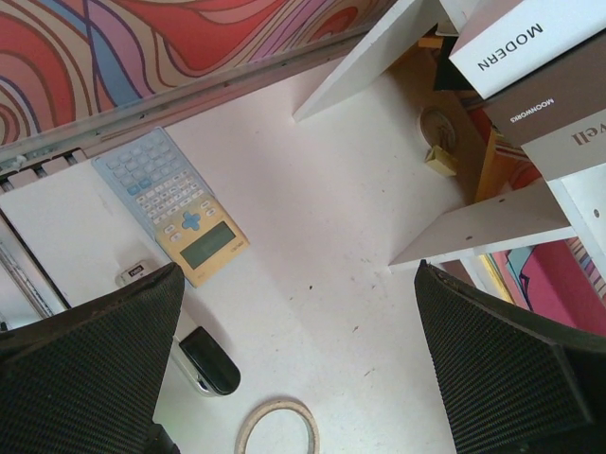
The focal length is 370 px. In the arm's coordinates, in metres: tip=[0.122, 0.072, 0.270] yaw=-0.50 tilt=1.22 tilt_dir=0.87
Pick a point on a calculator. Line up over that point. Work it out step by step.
Calculator: pixel (148, 172)
Where the gripper would land: (172, 311)
Gap right in the image ~ -0.040 m
Gap up in the image ~ 0.136 m
Image right, in the arm's axes = (cos(yaw), sin(yaw)) = (cos(-0.50), sin(-0.50)) = (0.878, -0.479)
Image up, in the arm's axes = (-sin(yaw), cos(yaw)) = (0.479, 0.878)
Move = gap right * image right + gap up * image up = -0.040 * (0.878, -0.479) + 0.136 * (0.479, 0.878) = (0.030, 0.139) m
Goal = tip + move = (0.122, 0.072) + (0.030, 0.139) = (0.152, 0.211) m
Length of the move = sqrt(0.030**2 + 0.139**2) = 0.142 m
Lined up already (within 0.02 m)? 0.142 >= 0.02, so no
